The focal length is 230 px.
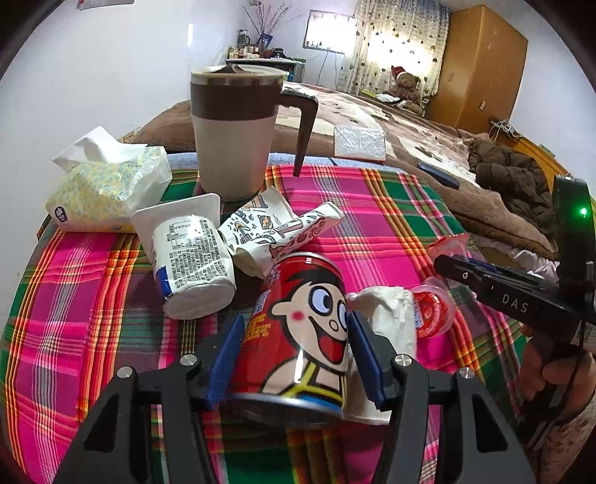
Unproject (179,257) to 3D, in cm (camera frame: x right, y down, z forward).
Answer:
(-6.4, 0.0, 11.6)

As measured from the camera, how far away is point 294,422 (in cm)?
8.0

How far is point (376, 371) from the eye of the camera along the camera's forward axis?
72 millimetres

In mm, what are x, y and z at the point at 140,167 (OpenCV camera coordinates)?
(-144, -84, 167)

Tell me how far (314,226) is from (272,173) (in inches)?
5.47

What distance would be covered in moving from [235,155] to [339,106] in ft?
3.280

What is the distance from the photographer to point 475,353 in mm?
143

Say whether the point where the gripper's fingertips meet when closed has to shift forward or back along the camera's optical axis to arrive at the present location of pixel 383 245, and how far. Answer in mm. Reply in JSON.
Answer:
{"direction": "forward", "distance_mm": 83}

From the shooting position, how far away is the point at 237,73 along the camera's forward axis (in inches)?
5.37

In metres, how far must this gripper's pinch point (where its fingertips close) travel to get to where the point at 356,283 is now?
0.070

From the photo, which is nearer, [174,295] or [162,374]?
[162,374]

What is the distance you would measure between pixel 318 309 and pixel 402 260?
5.53 inches

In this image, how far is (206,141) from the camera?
0.175 metres

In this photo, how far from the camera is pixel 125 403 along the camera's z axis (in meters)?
0.046

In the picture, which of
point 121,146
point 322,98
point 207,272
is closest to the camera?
point 207,272

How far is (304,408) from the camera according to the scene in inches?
2.73

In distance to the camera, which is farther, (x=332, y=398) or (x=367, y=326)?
(x=367, y=326)

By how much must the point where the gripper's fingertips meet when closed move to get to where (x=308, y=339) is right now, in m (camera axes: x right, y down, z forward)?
(0.005, -0.002, -0.043)

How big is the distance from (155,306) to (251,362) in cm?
9.8

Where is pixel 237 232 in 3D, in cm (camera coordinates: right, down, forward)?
(-4.2, -1.8, 16.2)

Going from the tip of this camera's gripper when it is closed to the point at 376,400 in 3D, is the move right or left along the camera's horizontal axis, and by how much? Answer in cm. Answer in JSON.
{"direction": "right", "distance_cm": 2.8}

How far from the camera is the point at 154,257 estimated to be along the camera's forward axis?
0.380 ft

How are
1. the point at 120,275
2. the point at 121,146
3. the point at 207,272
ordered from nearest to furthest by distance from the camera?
the point at 207,272 < the point at 120,275 < the point at 121,146

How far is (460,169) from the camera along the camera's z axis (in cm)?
73.4

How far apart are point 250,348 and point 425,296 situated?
13.0 centimetres

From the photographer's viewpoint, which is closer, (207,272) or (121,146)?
(207,272)

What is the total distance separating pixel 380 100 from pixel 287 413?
2.369 metres
